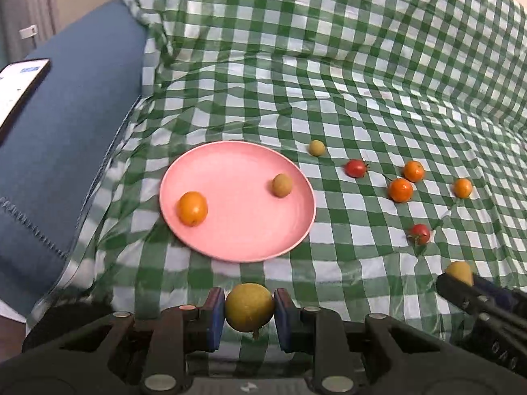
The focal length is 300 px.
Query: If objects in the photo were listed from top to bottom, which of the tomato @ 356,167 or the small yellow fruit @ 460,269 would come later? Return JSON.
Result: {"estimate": "the small yellow fruit"}
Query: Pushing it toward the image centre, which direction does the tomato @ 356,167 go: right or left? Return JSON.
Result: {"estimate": "left"}
